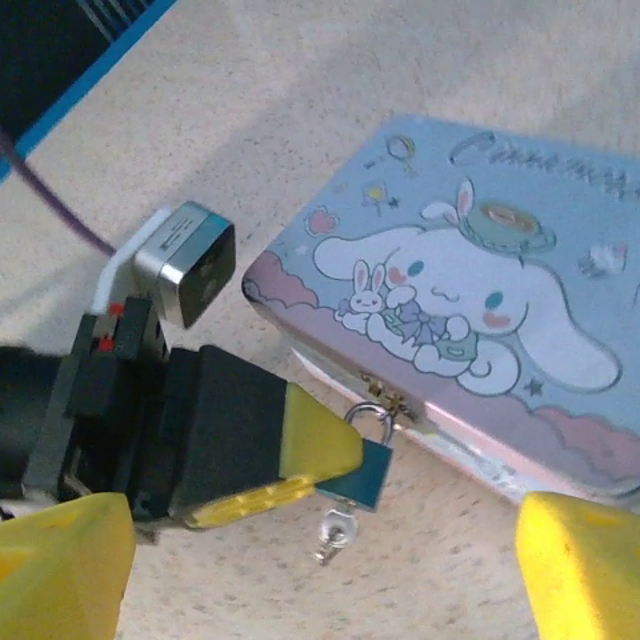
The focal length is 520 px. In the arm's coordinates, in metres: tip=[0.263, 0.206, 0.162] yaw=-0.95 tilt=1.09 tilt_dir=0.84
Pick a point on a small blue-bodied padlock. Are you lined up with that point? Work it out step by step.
Small blue-bodied padlock: pixel (368, 466)
Spot straight below the gripper: (472, 602)
Offset right in the picture ≈ -0.021 m
Offset up in the picture ≈ 0.042 m
Picture right, in the arm's axes = (cos(yaw), sin(yaw)) = (cos(-0.95), sin(-0.95)) = (0.582, -0.813)
Picture up, in the arm's axes = (-sin(yaw), cos(yaw)) = (0.813, 0.582)
Move = offset right × picture right + offset up × picture up = -0.021 × (0.582, -0.813) + 0.042 × (0.813, 0.582) = (0.022, 0.042) m
Target = tip + move = (0.263, 0.206) + (0.022, 0.042) = (0.285, 0.248) m
Distance to move = √(0.022² + 0.042²) = 0.047 m
Lined up (within 0.02 m)? 0.047 ≥ 0.02, so no
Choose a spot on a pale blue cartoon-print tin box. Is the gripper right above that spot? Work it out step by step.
Pale blue cartoon-print tin box: pixel (486, 307)
Spot straight below the gripper: (472, 602)
Offset right in the picture ≈ 0.033 m
Offset up in the picture ≈ 0.089 m
Picture right, in the arm's axes = (cos(yaw), sin(yaw)) = (cos(-0.95), sin(-0.95)) = (0.582, -0.813)
Picture up, in the arm's axes = (-sin(yaw), cos(yaw)) = (0.813, 0.582)
Move = offset right × picture right + offset up × picture up = 0.033 × (0.582, -0.813) + 0.089 × (0.813, 0.582) = (0.092, 0.025) m
Target = tip + move = (0.263, 0.206) + (0.092, 0.025) = (0.355, 0.231) m
Distance to move = √(0.092² + 0.025²) = 0.095 m
Lined up (within 0.02 m)? 0.095 ≥ 0.02, so no
